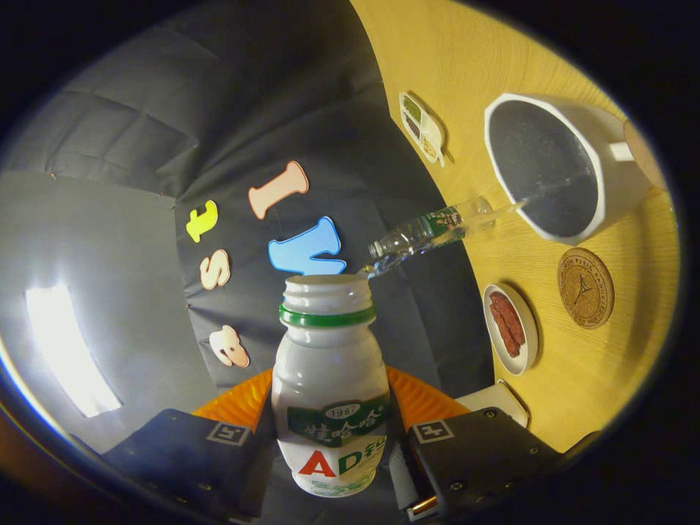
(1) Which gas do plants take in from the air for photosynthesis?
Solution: Plants take in carbon dioxide for photosynthesis.
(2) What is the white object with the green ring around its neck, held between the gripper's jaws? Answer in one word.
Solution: Bottle
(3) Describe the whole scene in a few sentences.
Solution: A wide, round view shows a gripper with orange fingers holding a white container in front of a dark, creased sheet. Colourful letter shapes lie on the dark surface, and a clear container is near the middle. On the pale wood-look surface to the right are a large white mug, small dishes and a round brown disc.
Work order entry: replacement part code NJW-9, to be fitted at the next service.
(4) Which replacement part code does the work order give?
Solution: The replacement part code is NJW-9.
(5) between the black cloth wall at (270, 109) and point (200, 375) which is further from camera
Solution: Point (200, 375).
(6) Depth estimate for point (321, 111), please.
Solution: 80.6 cm.
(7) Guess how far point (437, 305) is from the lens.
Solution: 64.4 cm.
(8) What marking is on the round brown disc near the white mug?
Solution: It has a dark circular design with lettering around its edge and lines like clock hands in the middle.
